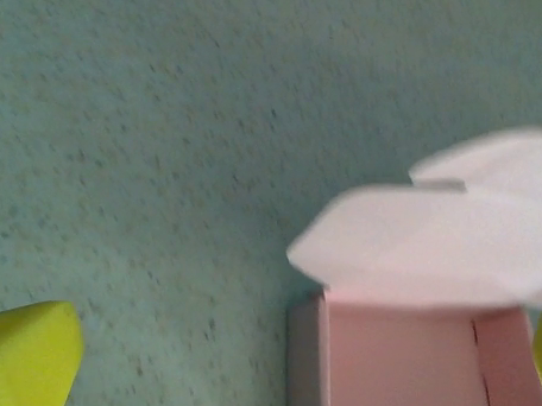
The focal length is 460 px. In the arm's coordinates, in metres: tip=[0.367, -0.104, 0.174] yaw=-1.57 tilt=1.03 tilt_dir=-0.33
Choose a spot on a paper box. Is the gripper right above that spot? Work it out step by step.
Paper box: pixel (409, 351)
Where the gripper would land: (147, 365)
Gap right in the picture ≈ 0.162 m
Gap up in the picture ≈ 0.013 m
Picture right, in the arm's axes = (cos(yaw), sin(yaw)) = (cos(-1.57), sin(-1.57)) = (0.001, -1.000)
Picture up, in the arm's axes = (-sin(yaw), cos(yaw)) = (1.000, 0.001)
Move = gap right × picture right + gap up × picture up = 0.162 × (0.001, -1.000) + 0.013 × (1.000, 0.001) = (0.013, -0.162) m
New position = tip + move = (0.367, -0.104) + (0.013, -0.162) = (0.380, -0.266) m
Distance to move = √(0.013² + (-0.162)²) = 0.163 m
Lined up (within 0.02 m)? 0.163 ≥ 0.02, so no
